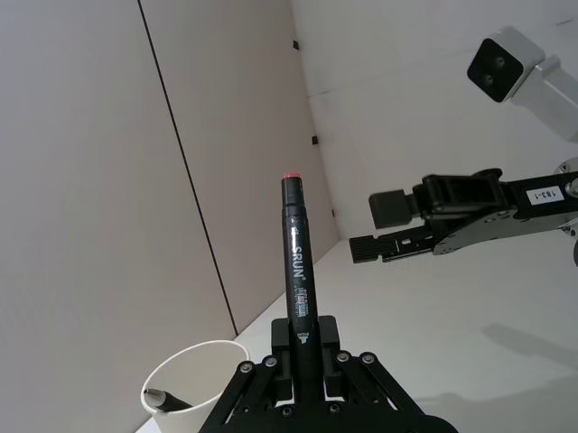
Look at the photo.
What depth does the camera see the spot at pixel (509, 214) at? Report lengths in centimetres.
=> 19.7
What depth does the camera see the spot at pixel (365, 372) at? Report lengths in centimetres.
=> 14.1
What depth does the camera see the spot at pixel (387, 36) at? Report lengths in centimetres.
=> 66.5
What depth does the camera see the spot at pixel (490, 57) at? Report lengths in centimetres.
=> 27.3
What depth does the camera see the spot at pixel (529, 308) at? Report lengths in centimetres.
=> 48.7
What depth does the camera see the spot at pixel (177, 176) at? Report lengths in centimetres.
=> 47.7
